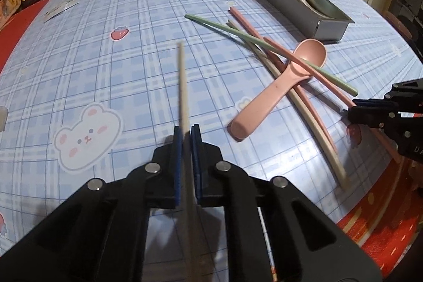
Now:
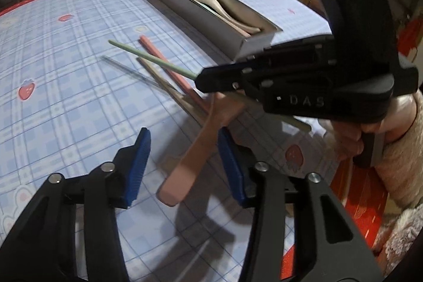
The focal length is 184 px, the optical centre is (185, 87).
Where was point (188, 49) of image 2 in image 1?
[272, 24]
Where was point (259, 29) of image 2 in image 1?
[334, 18]
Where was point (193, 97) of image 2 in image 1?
[273, 58]
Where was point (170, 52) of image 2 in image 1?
[256, 24]
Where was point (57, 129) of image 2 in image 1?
[146, 63]
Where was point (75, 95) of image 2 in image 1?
[168, 40]
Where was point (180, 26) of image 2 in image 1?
[265, 6]
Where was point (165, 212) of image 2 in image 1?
[231, 146]
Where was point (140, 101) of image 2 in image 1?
[227, 53]
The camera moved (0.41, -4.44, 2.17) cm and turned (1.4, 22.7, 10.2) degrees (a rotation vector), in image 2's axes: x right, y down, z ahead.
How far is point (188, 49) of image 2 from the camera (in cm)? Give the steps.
Match in image 1: (272, 24)
Lens distortion: too large to triangulate
Depth by eye ≈ 22.8 cm
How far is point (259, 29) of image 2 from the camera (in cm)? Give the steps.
Match in image 1: (334, 18)
Lens distortion: too large to triangulate
Depth by eye ≈ 25.5 cm
